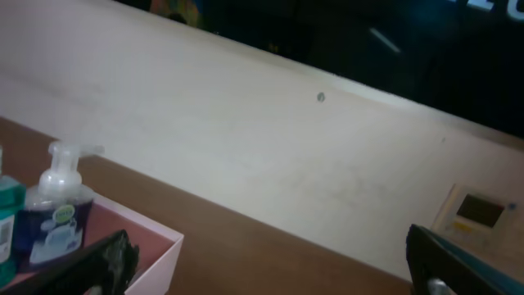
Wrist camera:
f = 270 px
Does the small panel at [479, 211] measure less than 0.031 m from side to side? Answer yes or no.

No

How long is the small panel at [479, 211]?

8.2 cm

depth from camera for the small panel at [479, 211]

58.1 cm

